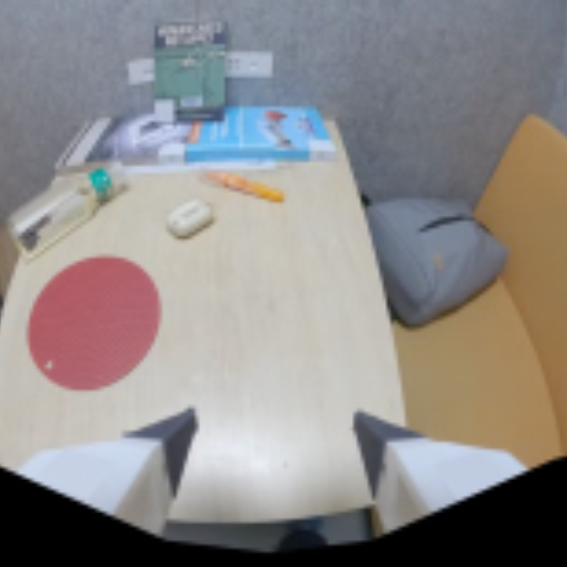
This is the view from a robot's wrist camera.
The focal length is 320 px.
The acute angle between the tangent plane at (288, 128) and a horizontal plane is 2°.
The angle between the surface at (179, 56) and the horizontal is 74°.
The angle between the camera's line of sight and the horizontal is 53°.
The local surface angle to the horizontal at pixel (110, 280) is 2°.
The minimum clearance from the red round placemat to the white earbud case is 0.060 meters.
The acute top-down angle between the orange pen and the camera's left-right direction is 22°.
